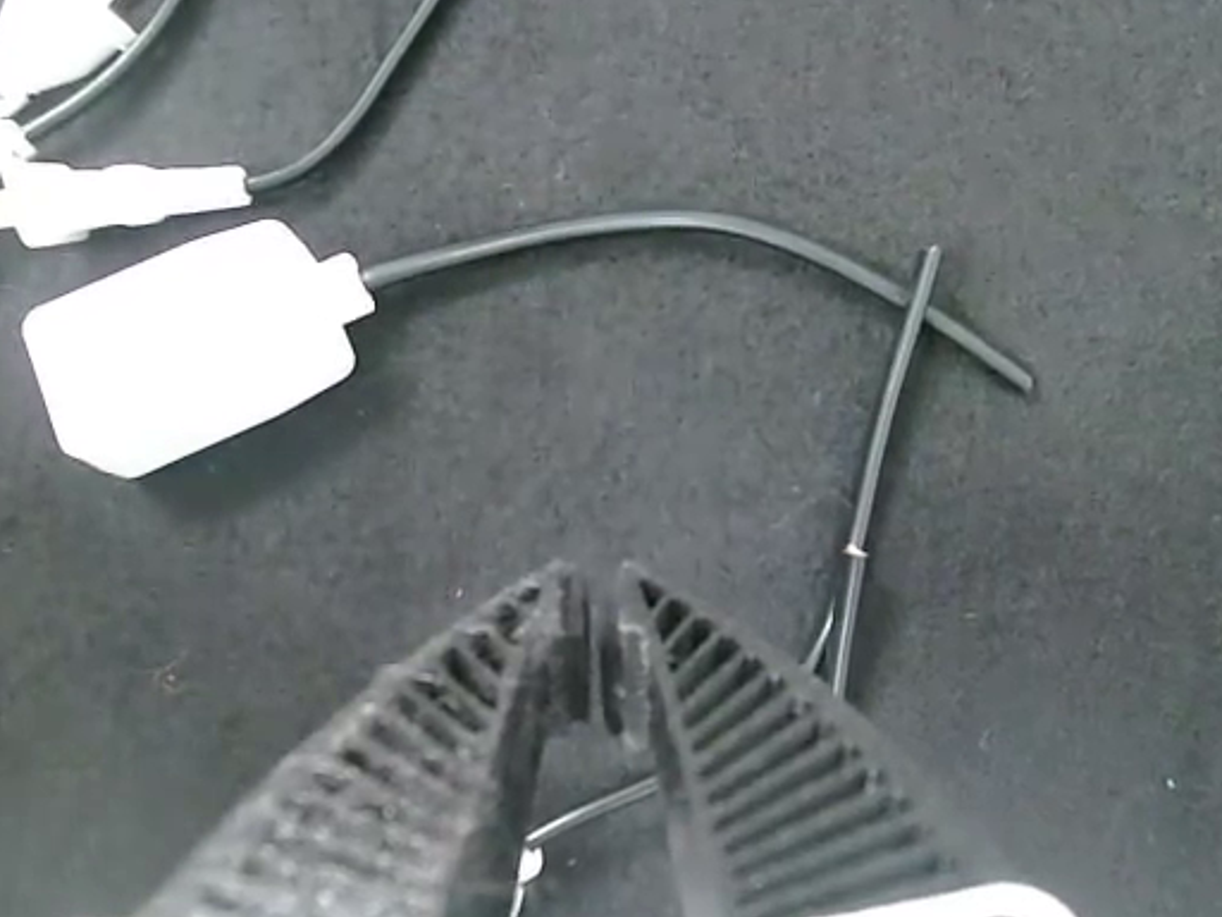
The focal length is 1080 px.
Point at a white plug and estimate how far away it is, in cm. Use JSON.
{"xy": [215, 335], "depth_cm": 18.6}
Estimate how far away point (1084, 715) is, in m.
0.180
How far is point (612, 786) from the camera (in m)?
0.185
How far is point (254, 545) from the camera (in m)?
0.197
